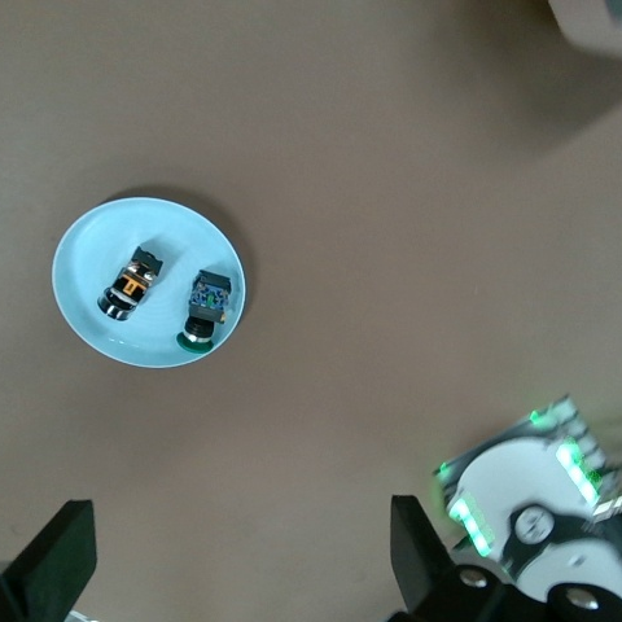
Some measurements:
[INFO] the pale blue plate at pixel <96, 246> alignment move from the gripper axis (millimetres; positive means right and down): [-166, -101]
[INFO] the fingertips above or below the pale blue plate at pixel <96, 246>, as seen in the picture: below
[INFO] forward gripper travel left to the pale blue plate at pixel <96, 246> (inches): 13.1
